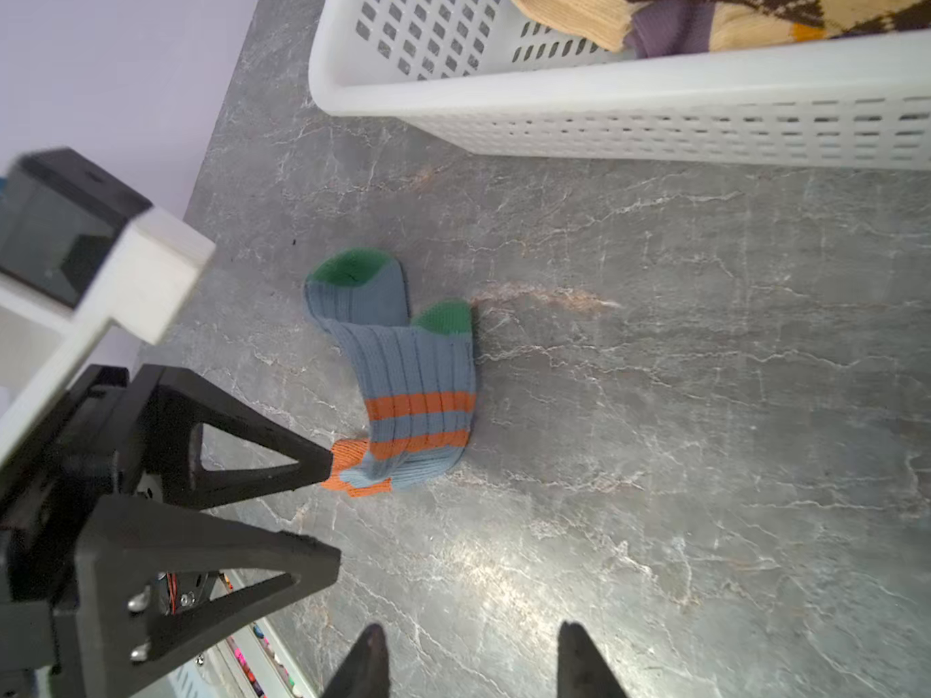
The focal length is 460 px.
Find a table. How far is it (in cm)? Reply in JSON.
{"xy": [731, 492], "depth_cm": 19.4}
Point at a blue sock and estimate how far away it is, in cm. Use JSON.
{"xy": [413, 378], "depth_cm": 24.6}
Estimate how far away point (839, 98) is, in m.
0.112
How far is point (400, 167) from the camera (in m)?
0.350
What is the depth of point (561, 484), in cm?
23.8
